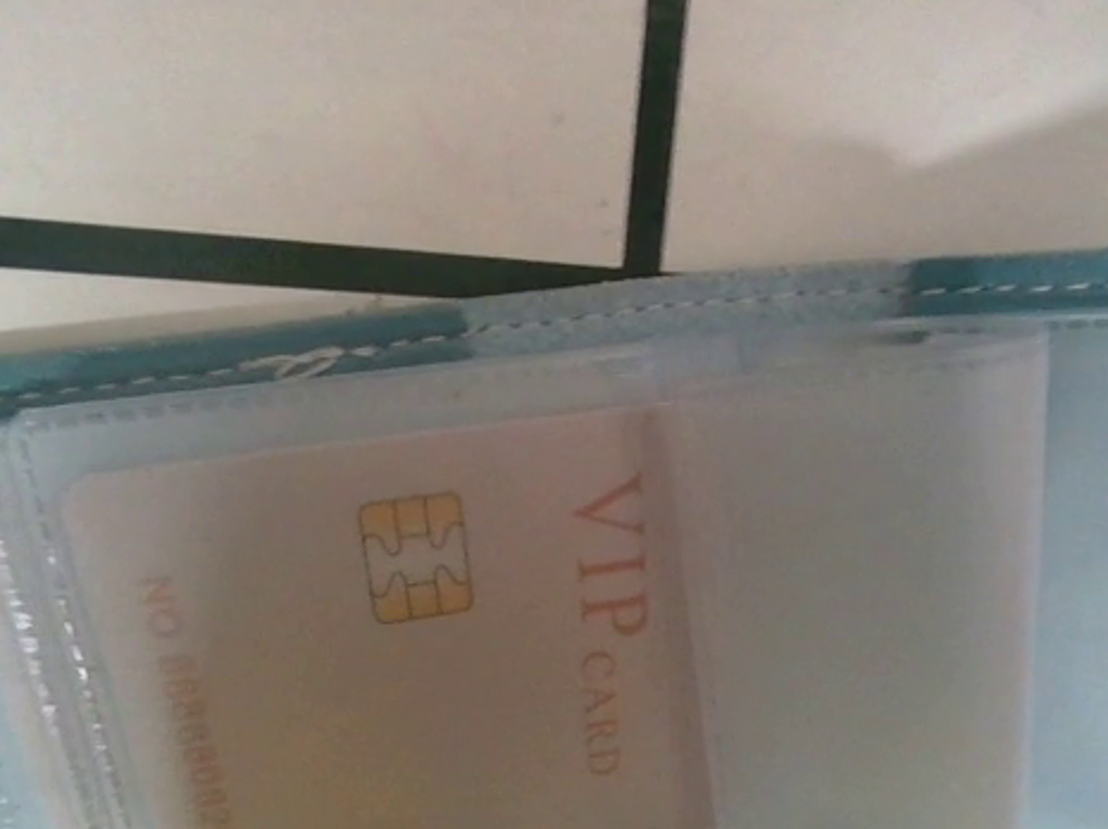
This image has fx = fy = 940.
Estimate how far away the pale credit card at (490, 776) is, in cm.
8.9
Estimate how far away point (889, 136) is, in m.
0.092
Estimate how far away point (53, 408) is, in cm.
7.7
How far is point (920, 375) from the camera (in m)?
0.091
